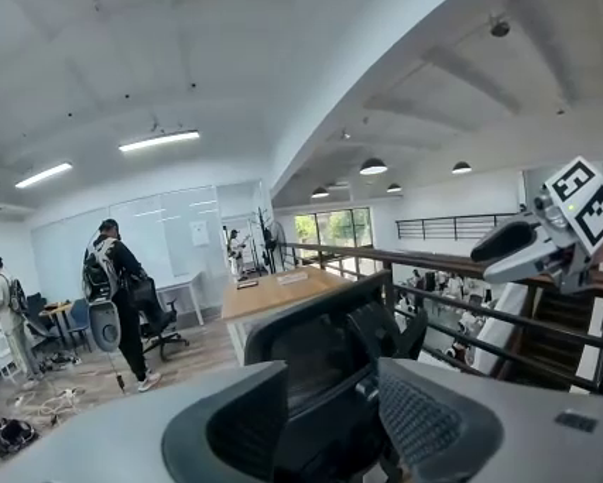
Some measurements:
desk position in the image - (x=287, y=287)
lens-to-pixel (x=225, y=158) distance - 4.23 metres
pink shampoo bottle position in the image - no pink shampoo bottle in this image
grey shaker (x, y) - grey shaker not visible
